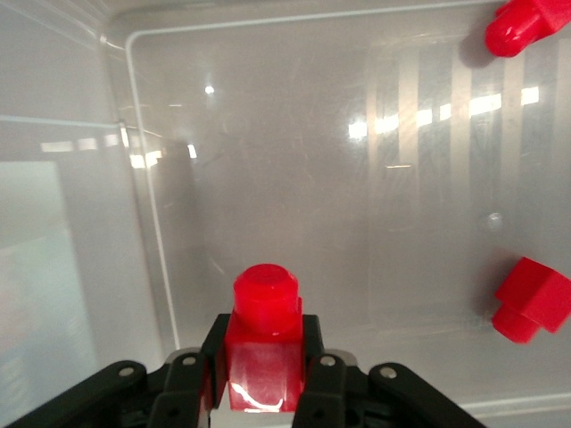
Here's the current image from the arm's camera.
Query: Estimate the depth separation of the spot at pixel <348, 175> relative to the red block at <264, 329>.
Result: ~11.6 cm
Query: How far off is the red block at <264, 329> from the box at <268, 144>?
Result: ~14.5 cm
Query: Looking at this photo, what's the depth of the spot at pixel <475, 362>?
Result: ~27.8 cm
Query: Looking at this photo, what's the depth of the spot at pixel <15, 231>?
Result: ~16.0 cm
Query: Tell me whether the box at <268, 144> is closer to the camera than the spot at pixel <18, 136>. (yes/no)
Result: No
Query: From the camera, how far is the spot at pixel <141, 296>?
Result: ~25.8 cm
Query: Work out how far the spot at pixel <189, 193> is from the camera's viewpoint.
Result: ~24.7 cm
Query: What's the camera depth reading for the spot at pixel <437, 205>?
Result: ~25.4 cm
